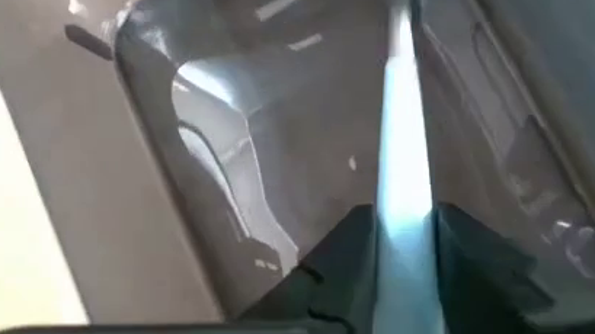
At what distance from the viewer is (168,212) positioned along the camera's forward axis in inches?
6.65

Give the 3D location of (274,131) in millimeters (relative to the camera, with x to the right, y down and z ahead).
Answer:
(-7, -12, 167)

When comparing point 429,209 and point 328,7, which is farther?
point 328,7

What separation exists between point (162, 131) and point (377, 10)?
0.287ft

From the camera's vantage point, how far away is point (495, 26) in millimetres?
158

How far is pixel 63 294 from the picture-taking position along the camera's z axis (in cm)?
17.0

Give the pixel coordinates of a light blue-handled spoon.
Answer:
[397, 57]

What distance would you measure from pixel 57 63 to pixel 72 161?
37 millimetres

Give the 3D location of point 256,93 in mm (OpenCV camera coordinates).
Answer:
(-14, -26, 169)

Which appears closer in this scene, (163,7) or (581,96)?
(581,96)

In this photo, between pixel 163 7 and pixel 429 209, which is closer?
pixel 429 209

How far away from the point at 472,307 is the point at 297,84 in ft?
0.36

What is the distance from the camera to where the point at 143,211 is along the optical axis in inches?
6.70

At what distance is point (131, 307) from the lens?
0.17m

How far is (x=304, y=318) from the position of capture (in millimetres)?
60

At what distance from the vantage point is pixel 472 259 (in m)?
0.07

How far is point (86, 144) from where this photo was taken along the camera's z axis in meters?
0.18

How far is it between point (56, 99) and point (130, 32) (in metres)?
0.04
